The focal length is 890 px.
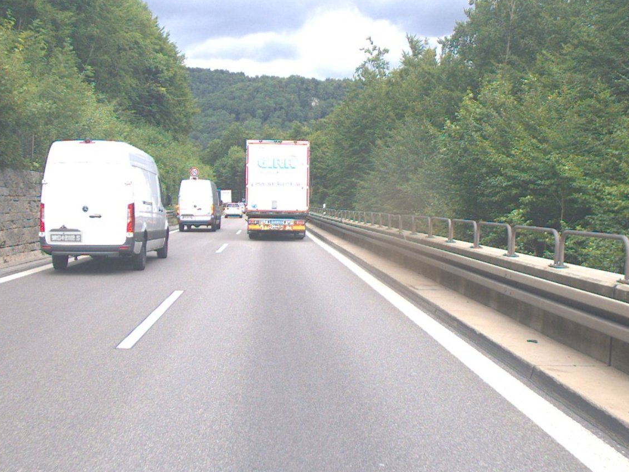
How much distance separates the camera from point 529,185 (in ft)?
90.0

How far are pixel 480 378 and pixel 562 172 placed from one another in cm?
1868

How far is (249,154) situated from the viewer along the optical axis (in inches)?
1382

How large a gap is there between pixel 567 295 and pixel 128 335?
4810 millimetres

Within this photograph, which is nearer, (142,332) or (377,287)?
(142,332)

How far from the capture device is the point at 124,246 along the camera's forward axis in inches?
676

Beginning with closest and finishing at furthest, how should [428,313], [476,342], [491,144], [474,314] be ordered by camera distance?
[476,342], [474,314], [428,313], [491,144]

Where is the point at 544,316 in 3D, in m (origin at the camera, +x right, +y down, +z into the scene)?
(2.60, 0.87, 10.21)

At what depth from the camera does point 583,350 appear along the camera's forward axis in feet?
28.8

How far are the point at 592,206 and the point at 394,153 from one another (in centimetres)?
3769

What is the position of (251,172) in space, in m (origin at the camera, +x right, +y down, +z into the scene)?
(-2.51, -2.40, 35.24)

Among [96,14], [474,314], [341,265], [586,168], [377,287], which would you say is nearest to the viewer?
[474,314]

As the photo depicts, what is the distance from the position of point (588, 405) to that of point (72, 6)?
73.0 meters

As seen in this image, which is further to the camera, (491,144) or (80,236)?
(491,144)

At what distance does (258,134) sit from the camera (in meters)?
35.2

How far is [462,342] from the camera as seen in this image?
10.2 m

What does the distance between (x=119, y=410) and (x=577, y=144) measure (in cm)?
2581

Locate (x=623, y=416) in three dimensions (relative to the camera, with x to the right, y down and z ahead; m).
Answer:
(2.07, 1.15, 6.07)

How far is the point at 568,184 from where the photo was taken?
26.0 metres

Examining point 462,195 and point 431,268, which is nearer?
point 431,268

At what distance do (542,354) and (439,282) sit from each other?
751cm

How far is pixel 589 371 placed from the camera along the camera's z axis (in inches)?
305

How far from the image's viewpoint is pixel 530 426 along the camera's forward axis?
637 centimetres
